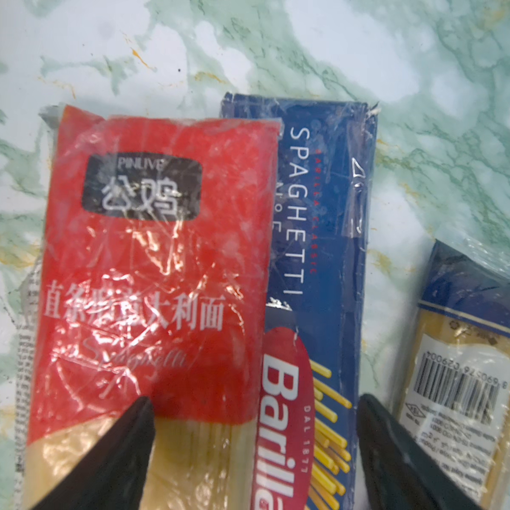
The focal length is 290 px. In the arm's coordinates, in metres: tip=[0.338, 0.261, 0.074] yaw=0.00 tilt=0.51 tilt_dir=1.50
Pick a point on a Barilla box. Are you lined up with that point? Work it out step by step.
Barilla box: pixel (309, 394)
Where the gripper would land: (248, 401)
Offset right in the picture: about 0.026 m
Offset up in the picture: about -0.006 m, after correcting for the viewing angle (in raw pixels, the point is above the landing spot)
Picture right, in the arm's axes = (cos(yaw), sin(yaw)) = (cos(0.00), sin(0.00)) = (1.000, 0.000)
Picture up, in the arm's axes = (-sin(yaw), cos(yaw)) = (0.000, 1.000)
Move = offset right * picture right + offset up * picture up = 0.026 * (1.000, 0.000) + (-0.006) * (0.000, 1.000) = (0.026, -0.006) m
Target = tip + move = (0.338, 0.261) + (0.026, -0.006) = (0.364, 0.255) m
Distance to move = sqrt(0.026^2 + (-0.006)^2) = 0.027 m
Lined up (within 0.02 m)? 0.027 >= 0.02, so no
